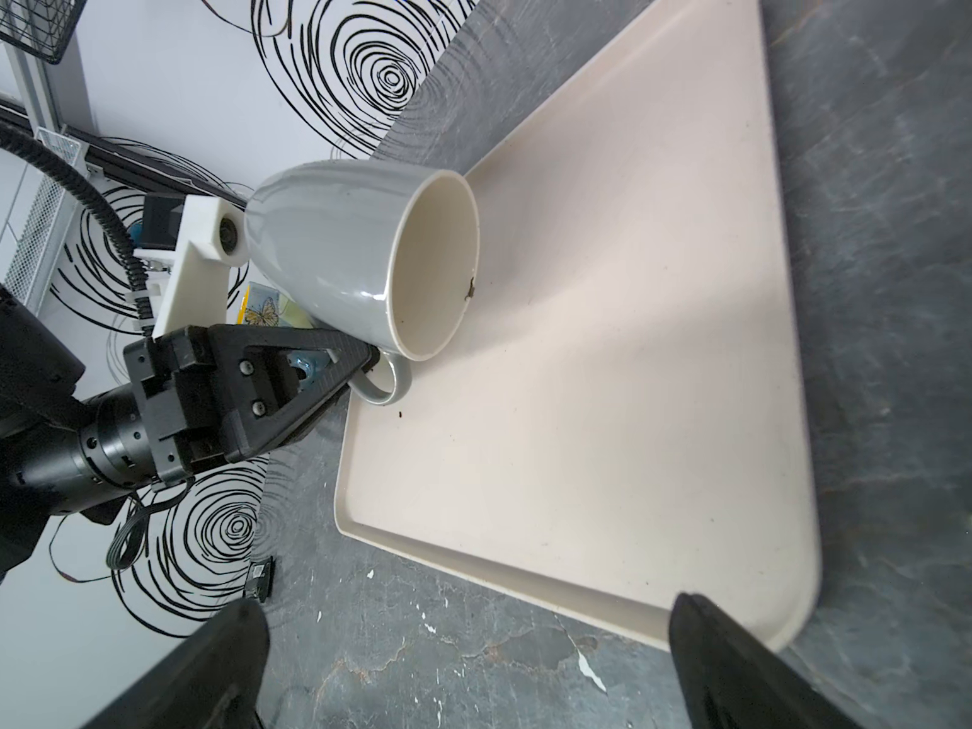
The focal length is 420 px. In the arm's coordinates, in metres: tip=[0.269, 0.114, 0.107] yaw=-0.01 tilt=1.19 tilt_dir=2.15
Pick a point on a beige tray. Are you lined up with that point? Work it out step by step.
Beige tray: at (587, 465)
Spot straight below the gripper: (698, 605)
Error right in the image ≈ -0.040 m
Error up in the image ≈ 0.054 m
Image right, in the arm's axes = (cos(yaw), sin(yaw)) = (cos(-0.01), sin(-0.01)) = (1.000, -0.010)
Image up, in the arm's axes = (-sin(yaw), cos(yaw)) = (0.010, 1.000)
Move = error right * image right + error up * image up = -0.040 * (1.000, -0.010) + 0.054 * (0.010, 1.000) = (-0.039, 0.054) m
Goal = tip + move = (0.269, 0.114) + (-0.039, 0.054) = (0.230, 0.168) m
Length of the move = sqrt((-0.039)^2 + 0.054^2) = 0.067 m
Lined up (within 0.02 m)? 0.067 >= 0.02, so no
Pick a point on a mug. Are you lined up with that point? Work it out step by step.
Mug: at (360, 232)
Spot straight below the gripper: (698, 605)
Error right in the image ≈ -0.049 m
Error up in the image ≈ 0.128 m
Image right, in the arm's axes = (cos(yaw), sin(yaw)) = (cos(-0.01), sin(-0.01)) = (1.000, -0.010)
Image up, in the arm's axes = (-sin(yaw), cos(yaw)) = (0.010, 1.000)
Move = error right * image right + error up * image up = -0.049 * (1.000, -0.010) + 0.128 * (0.010, 1.000) = (-0.048, 0.128) m
Goal = tip + move = (0.269, 0.114) + (-0.048, 0.128) = (0.221, 0.242) m
Length of the move = sqrt((-0.048)^2 + 0.128^2) = 0.137 m
Lined up (within 0.02 m)? 0.137 >= 0.02, so no
